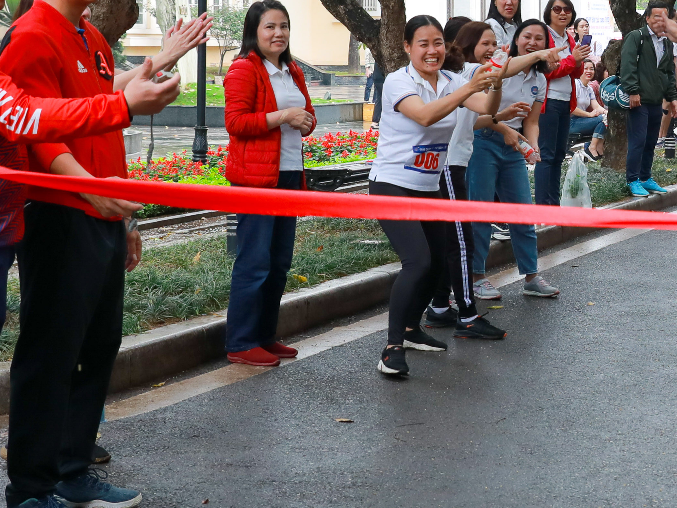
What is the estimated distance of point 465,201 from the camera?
6.28 m

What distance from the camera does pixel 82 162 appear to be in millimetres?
4909

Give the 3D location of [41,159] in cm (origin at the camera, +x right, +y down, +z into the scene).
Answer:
(-88, -29, 475)

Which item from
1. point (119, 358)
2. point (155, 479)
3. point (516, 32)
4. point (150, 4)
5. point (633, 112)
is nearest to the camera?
point (155, 479)

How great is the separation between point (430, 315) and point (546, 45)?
1820 mm

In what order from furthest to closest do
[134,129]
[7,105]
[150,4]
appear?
[150,4] → [134,129] → [7,105]

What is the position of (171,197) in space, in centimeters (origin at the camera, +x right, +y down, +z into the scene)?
(-49, -17, 474)

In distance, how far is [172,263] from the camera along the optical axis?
32.1ft

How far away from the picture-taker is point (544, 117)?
11180mm

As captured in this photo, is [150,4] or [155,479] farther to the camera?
[150,4]

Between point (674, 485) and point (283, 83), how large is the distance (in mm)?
3151

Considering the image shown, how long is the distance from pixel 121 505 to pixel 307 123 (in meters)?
2.56

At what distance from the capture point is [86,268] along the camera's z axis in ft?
16.1

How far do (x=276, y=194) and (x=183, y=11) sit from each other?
3130 centimetres

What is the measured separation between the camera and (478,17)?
53.9 m

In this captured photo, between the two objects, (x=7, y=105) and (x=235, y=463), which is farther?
(x=235, y=463)

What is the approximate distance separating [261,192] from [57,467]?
1.11 meters

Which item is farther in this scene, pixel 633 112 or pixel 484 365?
pixel 633 112

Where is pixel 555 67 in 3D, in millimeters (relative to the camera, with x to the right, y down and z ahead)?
(1459, -1259, 10365)

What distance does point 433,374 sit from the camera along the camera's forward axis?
739 cm

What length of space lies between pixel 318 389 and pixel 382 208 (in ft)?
7.78

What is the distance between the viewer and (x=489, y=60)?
789 cm

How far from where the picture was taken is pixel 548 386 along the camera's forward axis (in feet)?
23.2
